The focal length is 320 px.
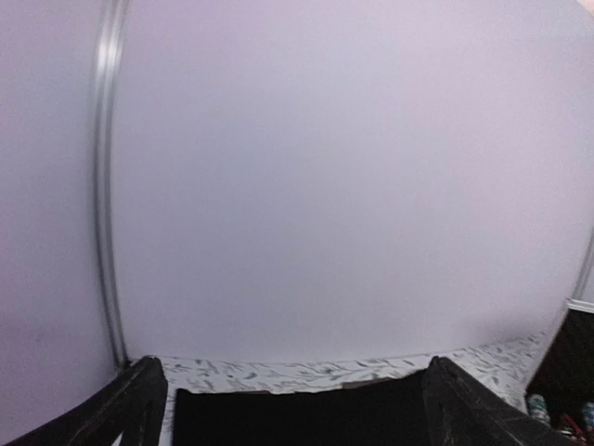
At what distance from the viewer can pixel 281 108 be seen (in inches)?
18.25

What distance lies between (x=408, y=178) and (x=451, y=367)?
1.572ft

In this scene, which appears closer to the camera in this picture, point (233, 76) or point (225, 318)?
point (233, 76)

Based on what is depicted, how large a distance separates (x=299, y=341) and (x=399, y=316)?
0.679 ft

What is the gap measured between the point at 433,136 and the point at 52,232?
1.987 ft

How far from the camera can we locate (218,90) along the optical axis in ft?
1.453

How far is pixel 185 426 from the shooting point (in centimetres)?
39.2

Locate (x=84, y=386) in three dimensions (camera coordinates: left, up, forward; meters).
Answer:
(0.337, -0.270, 0.383)

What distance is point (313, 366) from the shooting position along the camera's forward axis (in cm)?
58.0

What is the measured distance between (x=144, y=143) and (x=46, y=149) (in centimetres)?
16.9

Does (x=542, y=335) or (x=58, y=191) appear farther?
(x=542, y=335)

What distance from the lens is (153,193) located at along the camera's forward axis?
0.468 m

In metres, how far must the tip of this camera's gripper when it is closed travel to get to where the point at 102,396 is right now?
0.059

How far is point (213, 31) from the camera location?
415 millimetres

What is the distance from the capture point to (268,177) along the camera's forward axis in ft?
1.603

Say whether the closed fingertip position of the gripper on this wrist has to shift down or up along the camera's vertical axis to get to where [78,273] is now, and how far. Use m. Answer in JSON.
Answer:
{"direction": "down", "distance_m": 0.031}

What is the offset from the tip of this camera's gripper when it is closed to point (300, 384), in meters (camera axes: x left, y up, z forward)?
(-0.011, -0.252, 0.435)

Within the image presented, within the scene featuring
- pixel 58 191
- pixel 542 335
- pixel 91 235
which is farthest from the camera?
pixel 542 335

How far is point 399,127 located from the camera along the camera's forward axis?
1.624 feet

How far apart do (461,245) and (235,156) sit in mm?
461

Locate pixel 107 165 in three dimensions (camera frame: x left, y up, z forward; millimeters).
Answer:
(296, 84, 436)

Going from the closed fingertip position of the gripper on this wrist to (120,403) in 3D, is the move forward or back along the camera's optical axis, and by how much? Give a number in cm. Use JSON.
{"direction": "back", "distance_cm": 2.9}

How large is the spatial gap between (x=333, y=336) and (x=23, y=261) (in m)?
0.530

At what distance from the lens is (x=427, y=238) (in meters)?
0.556

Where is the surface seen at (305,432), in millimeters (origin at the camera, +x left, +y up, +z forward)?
(-18, -330, 413)

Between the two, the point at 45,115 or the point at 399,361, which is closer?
the point at 45,115

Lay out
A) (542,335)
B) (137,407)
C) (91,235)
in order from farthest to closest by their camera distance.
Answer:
(542,335)
(91,235)
(137,407)
